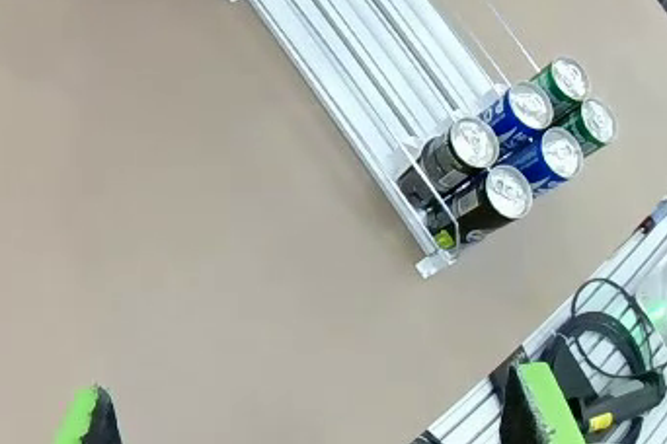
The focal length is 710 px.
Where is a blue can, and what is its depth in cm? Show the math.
Pixel: (519, 117)
Edges: (503, 96), (532, 138)
Size in the image = sqrt((532 - 503)^2 + (138 - 96)^2) = 51 px
Real size ≈ 4.9 cm
Distance = focal length * real size / size in the image = 710 * 4.9 / 51 = 68.2 cm
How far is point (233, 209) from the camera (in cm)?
66.9
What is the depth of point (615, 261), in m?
0.981
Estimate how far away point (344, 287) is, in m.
0.676
